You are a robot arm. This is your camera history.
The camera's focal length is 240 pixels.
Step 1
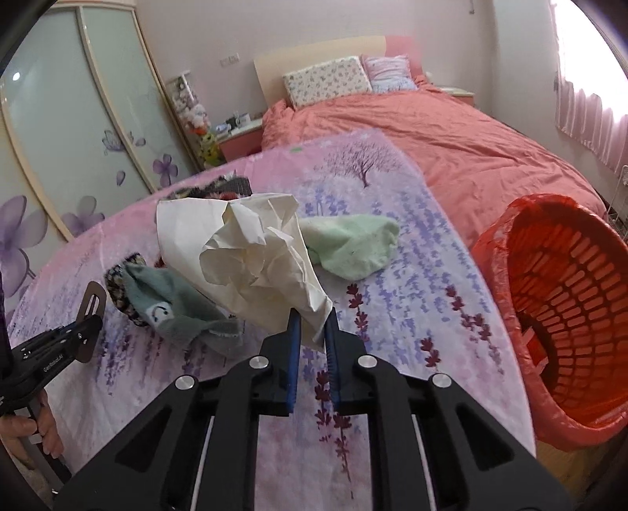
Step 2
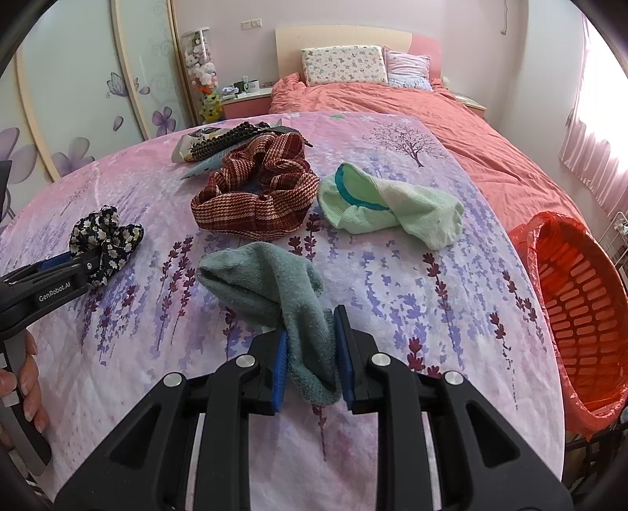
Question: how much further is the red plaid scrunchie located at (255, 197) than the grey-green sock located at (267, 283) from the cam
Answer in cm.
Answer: Roughly 3 centimetres.

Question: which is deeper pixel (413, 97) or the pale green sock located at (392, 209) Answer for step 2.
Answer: Pixel (413, 97) is the farther one.

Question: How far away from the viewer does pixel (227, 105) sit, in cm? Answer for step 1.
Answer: Pixel (227, 105) sits about 175 centimetres away.

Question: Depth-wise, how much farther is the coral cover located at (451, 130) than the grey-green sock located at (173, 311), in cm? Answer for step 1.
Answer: Around 77 centimetres deeper.

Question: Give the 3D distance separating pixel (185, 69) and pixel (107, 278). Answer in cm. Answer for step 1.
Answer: 229 centimetres or so.

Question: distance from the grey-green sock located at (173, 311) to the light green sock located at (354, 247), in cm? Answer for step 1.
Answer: approx 13 centimetres

